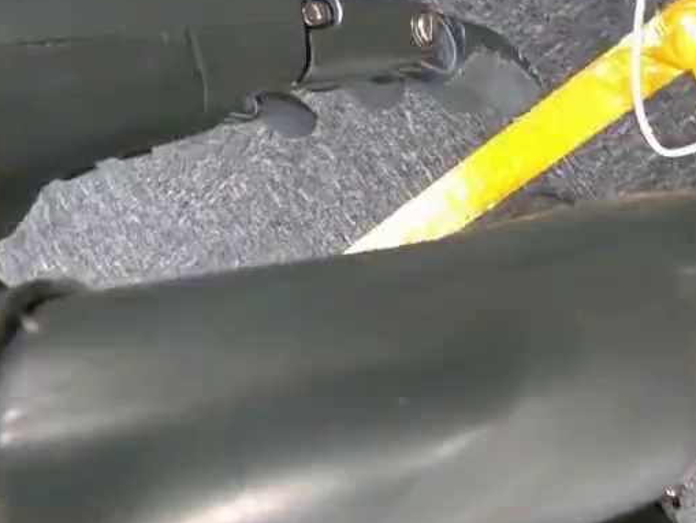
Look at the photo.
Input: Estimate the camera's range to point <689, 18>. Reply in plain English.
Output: 37.8 centimetres.
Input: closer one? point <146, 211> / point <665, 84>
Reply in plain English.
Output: Point <665, 84> is closest.
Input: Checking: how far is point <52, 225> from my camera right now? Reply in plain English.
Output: About 64.5 centimetres from the camera.
